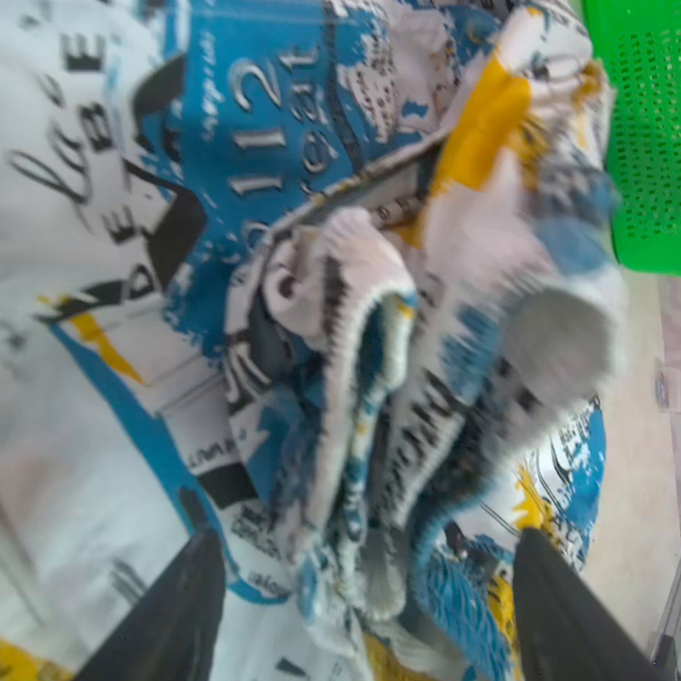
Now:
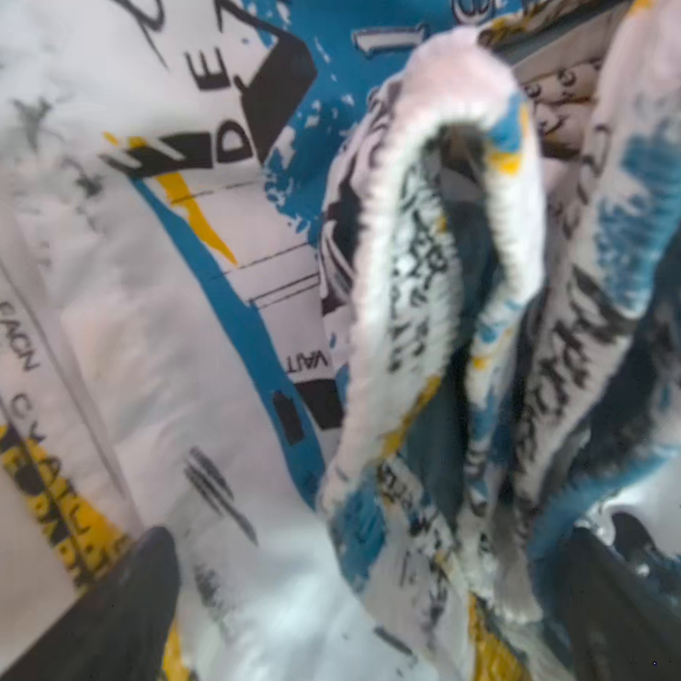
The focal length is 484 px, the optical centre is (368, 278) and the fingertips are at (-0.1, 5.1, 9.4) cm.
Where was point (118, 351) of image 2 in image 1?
[41, 487]
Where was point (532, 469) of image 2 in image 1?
[401, 505]
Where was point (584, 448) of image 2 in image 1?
[436, 482]
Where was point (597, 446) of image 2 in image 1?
[447, 479]
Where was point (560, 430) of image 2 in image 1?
[421, 476]
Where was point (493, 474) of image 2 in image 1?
[364, 507]
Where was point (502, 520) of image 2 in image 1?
[373, 544]
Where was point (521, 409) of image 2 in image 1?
[384, 460]
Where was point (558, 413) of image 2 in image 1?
[419, 464]
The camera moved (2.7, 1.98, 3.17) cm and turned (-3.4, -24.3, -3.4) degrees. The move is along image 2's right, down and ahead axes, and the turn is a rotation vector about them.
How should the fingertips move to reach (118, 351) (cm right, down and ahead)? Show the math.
In image 1: (41, 487)
Lens distortion: small
Without the rotation = (41, 487) rotated by (3.4, 24.3, 3.4) degrees = (280, 412)
Disparity in x = 280 - 118 = 162 px
Pixels from centre = 280 - 368 = -88 px
Depth = (focal length * move right - pixels from centre * move ahead) / disparity = (484 * 2.7 - (-88) * 3.17) / 162 = (1306.8 - (-278.96)) / 162 = 1585.76 / 162 = 9.8 cm
Right of the camera = (x - centre x) * depth / focal length = (118 - 368) * 9.8 / 484 = -5.1 cm
Down from the camera = (y - centre y) * depth / focal length = (351 - 278) * 9.8 / 484 = 1.5 cm
Offset = (right, down, depth) - fingertips = (-5.1, 1.5, 9.8) - (-0.1, 5.1, 9.4) = (-5.0, -3.6, 0.4) cm
Between the fingers? no
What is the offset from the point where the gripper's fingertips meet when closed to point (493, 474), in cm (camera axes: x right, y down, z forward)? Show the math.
In image 1: (364, 507)
Lens distortion: small
Without the rotation = (364, 507) rotated by (3.4, 24.3, 3.4) degrees = (564, 496)
Disparity in x = 564 - 493 = 71 px
Pixels from centre = 564 - 368 = 196 px
Depth = (focal length * move right - pixels from centre * move ahead) / disparity = (484 * 2.7 - 196 * 3.17) / 71 = (1306.8 - 621.32) / 71 = 685.48 / 71 = 9.7 cm
Right of the camera ≈ 2.5 cm
Down from the camera ≈ 3.7 cm
Offset = (right, down, depth) - fingertips = (2.5, 3.7, 9.7) - (-0.1, 5.1, 9.4) = (2.6, -1.4, 0.3) cm
Between the fingers? maybe
